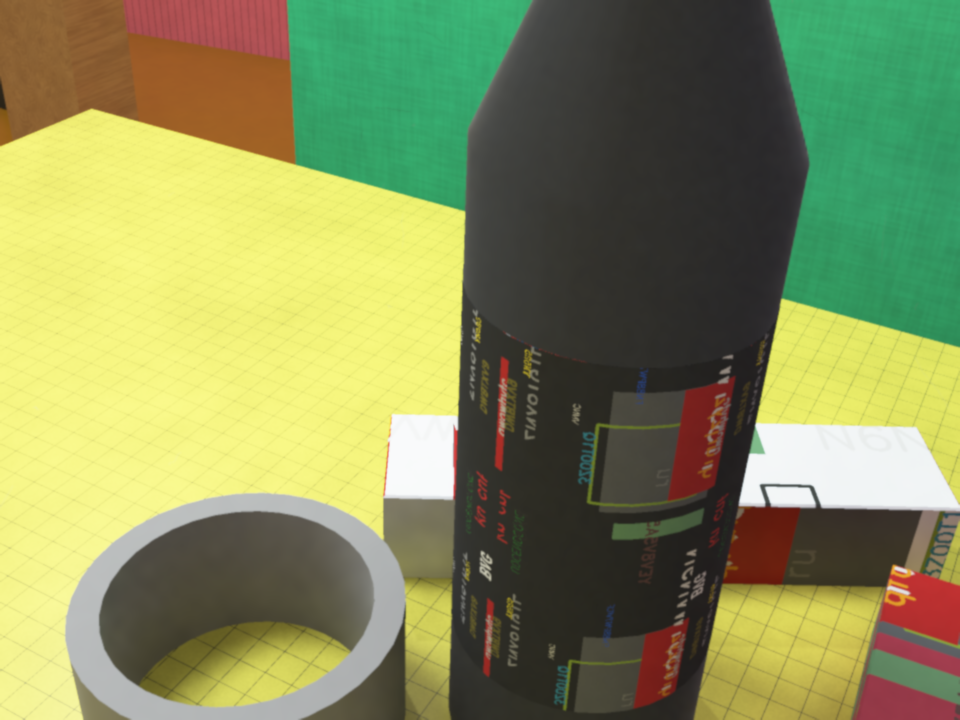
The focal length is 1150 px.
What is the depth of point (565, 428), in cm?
25.8
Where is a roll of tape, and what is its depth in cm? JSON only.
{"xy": [234, 584], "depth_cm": 37.1}
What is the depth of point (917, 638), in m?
0.344
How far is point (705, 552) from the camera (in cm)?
28.7
